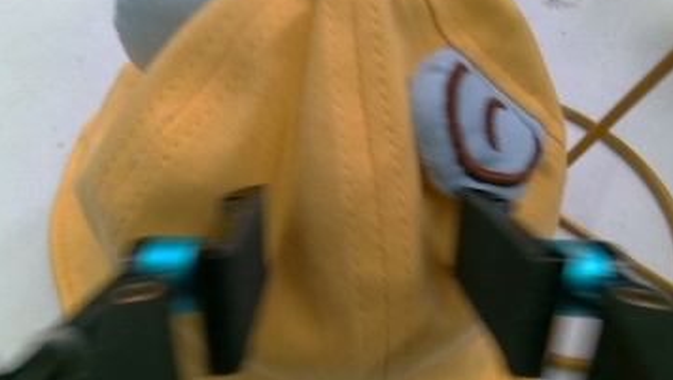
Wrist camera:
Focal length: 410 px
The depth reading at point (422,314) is 91 millimetres.
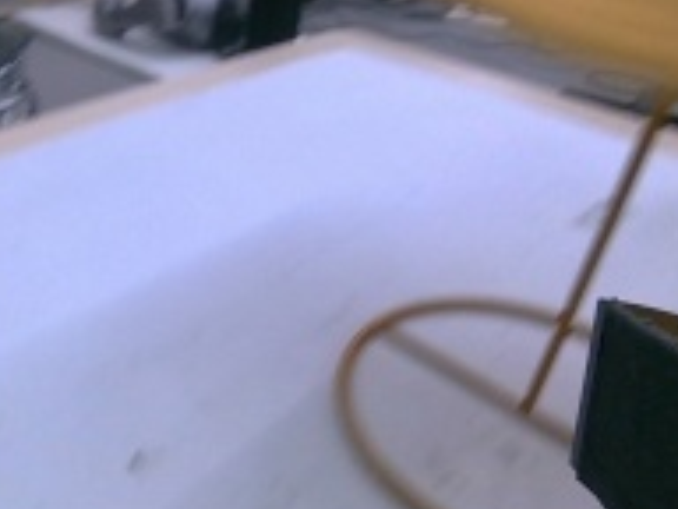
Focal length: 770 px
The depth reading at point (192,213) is 435 millimetres.
